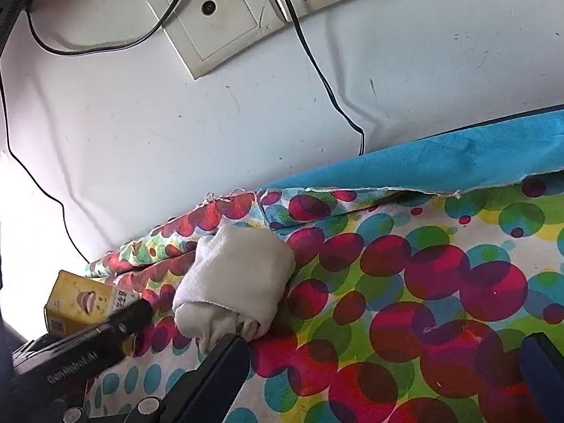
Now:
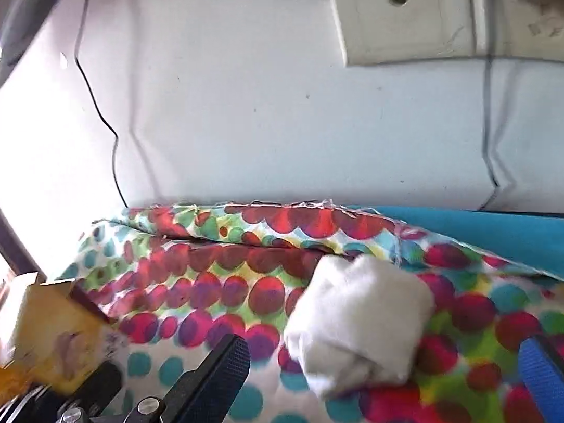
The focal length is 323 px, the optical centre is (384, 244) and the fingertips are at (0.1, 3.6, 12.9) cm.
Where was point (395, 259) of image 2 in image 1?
[269, 225]
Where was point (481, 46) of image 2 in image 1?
[287, 13]
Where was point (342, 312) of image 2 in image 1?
[198, 276]
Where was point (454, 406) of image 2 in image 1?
[321, 343]
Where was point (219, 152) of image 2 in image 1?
[137, 188]
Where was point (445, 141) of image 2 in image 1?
[297, 108]
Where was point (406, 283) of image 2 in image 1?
[257, 237]
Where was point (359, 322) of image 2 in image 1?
[212, 280]
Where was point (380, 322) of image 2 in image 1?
[230, 276]
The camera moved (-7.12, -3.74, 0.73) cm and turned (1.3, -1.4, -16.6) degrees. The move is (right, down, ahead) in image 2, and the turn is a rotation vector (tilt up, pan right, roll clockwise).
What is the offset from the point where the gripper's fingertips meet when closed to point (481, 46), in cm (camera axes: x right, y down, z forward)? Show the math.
Match in image 1: (287, 13)
Lens distortion: too large to triangulate
Depth ≈ 15.3 cm
Right of the camera ≈ 5.6 cm
Down from the camera ≈ -11.4 cm
From the fingertips = (right, down, depth) - fingertips = (5.6, -11.4, 15.3) - (0.1, 3.6, 12.9) = (5.5, -15.0, 2.4) cm
Between the fingers? no
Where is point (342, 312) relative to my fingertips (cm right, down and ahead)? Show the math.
Match in image 1: (198, 276)
Lens distortion: too large to triangulate
Depth ≈ 13.9 cm
Right of the camera = (x - centre x) · depth / focal length = (342 - 384) · 13.9 / 323 = -1.8 cm
Down from the camera = (y - centre y) · depth / focal length = (312 - 244) · 13.9 / 323 = 2.9 cm
From the fingertips = (right, down, depth) - fingertips = (-1.8, 2.9, 13.9) - (0.1, 3.6, 12.9) = (-1.9, -0.7, 1.0) cm
Between the fingers? maybe
